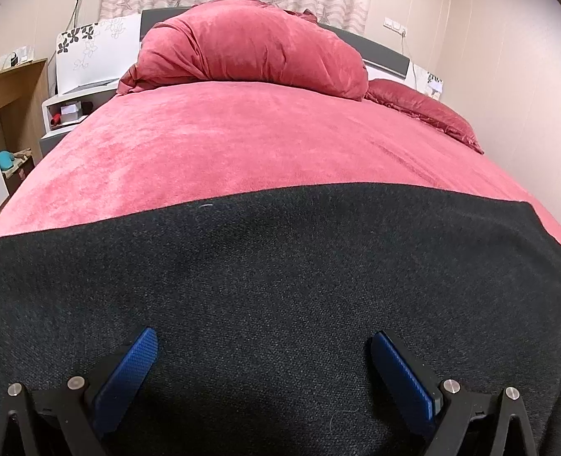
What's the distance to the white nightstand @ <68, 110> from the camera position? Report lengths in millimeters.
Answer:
~927 mm.
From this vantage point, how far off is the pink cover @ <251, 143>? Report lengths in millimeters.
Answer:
~266 mm.
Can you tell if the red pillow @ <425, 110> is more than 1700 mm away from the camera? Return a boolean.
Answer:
False
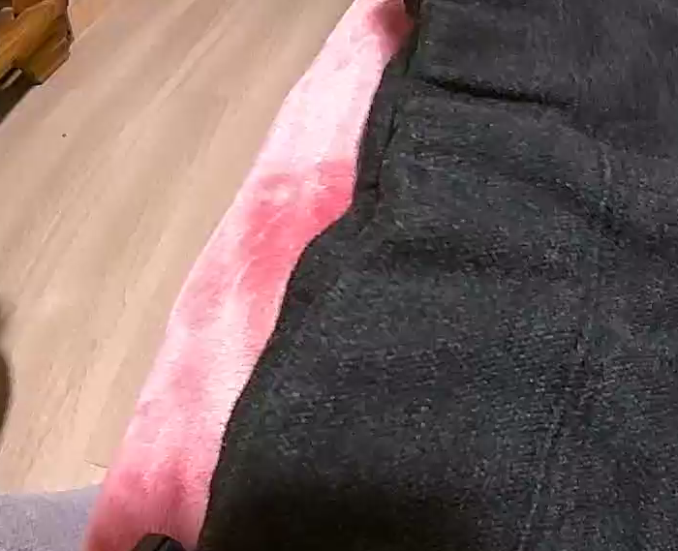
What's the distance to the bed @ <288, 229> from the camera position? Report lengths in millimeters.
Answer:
~138 mm.
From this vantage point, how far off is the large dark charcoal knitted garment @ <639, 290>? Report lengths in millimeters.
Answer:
~114 mm.
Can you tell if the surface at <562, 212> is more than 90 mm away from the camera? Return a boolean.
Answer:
True
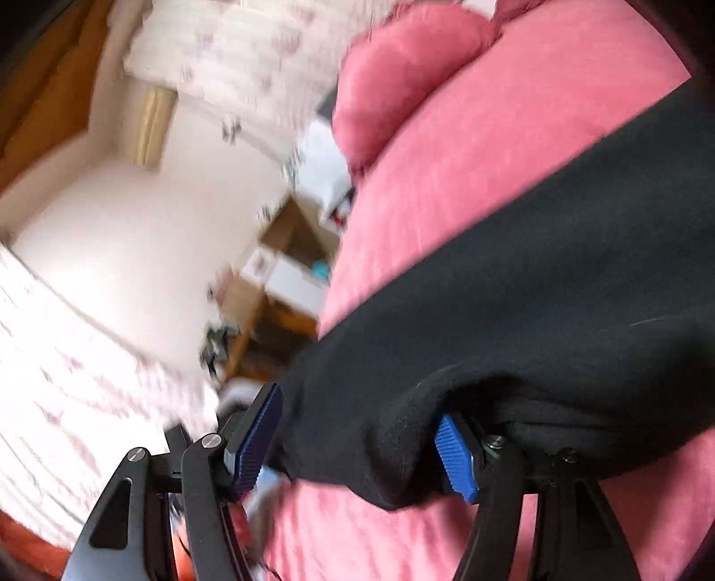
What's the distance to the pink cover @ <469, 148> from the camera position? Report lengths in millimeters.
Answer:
~318 mm.
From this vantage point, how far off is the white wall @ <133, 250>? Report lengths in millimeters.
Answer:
~1491 mm.
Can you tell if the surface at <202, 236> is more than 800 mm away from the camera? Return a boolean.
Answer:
True
